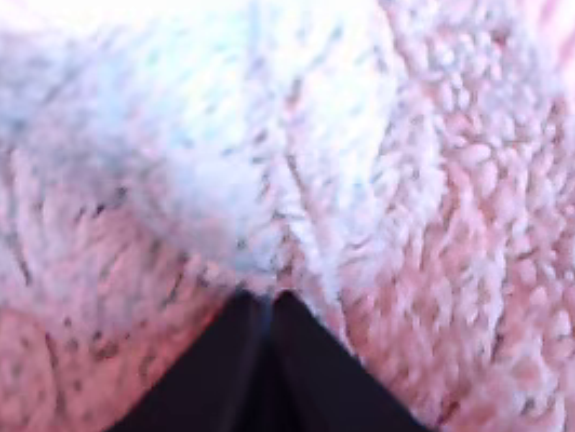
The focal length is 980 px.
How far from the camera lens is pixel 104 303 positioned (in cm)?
12.2

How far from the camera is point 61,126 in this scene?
12.6 cm

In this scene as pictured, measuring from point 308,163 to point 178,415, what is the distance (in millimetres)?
40

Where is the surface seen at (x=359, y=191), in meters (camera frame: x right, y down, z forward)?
(0.009, -0.003, 0.124)

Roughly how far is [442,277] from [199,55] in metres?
0.04

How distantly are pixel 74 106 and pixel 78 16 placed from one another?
1.3cm

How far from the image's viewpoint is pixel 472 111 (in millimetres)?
125

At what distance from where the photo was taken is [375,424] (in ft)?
0.32

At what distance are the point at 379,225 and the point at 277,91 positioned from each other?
2.2 cm

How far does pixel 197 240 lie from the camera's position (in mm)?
124

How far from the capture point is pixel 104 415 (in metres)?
0.12

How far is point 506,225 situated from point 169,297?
4.2cm

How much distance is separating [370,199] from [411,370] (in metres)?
0.02

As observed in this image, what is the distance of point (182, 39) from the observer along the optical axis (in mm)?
128

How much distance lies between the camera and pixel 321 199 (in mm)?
124

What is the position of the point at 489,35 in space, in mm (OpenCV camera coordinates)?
(26, -24, 127)

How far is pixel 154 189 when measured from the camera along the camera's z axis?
124 mm

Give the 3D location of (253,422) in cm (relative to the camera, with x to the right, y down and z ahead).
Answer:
(-0.4, 2.4, 11.5)
